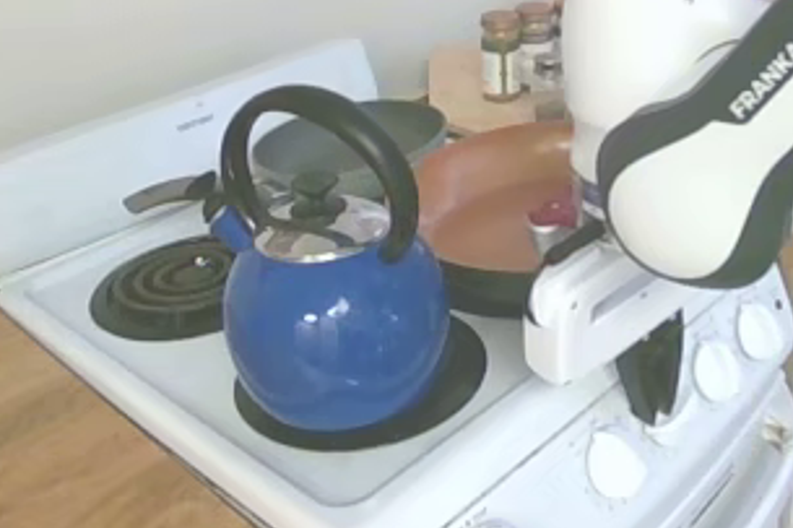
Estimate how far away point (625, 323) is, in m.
0.66
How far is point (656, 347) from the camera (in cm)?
70.1
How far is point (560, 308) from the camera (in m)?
0.61
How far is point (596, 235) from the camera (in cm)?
63.2
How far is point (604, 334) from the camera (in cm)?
64.7
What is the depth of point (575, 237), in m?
0.62
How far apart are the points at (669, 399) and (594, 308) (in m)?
0.14
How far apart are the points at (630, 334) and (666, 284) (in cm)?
4.1
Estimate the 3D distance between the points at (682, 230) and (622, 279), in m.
0.18
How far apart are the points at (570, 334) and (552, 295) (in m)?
0.03
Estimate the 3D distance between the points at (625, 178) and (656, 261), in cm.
4.5
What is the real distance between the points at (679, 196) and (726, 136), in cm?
3.7
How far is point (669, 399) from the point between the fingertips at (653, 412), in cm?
2.0
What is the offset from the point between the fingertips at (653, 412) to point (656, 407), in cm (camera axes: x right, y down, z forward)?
-0.3, -0.9, -2.0
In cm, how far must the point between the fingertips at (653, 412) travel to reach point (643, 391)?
3.8
